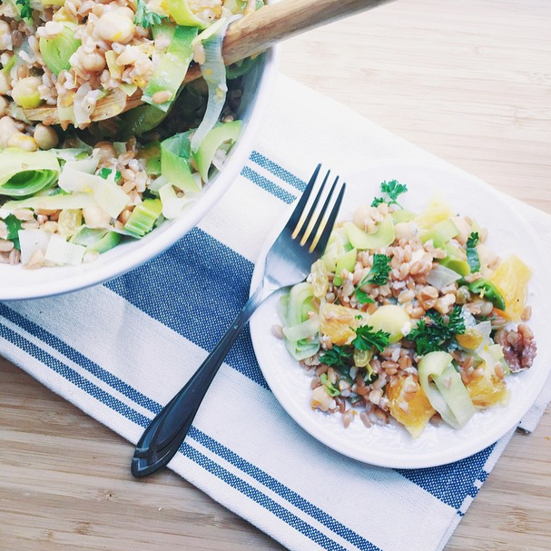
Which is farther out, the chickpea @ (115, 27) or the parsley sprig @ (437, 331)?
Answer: the parsley sprig
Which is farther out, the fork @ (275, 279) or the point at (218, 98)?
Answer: the fork @ (275, 279)
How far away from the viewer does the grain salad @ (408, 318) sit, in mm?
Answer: about 479 mm
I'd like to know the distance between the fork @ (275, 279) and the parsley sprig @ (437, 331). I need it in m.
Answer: about 0.086 m
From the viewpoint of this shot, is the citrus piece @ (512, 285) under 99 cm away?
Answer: yes
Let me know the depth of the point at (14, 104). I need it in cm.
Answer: about 43.7 cm
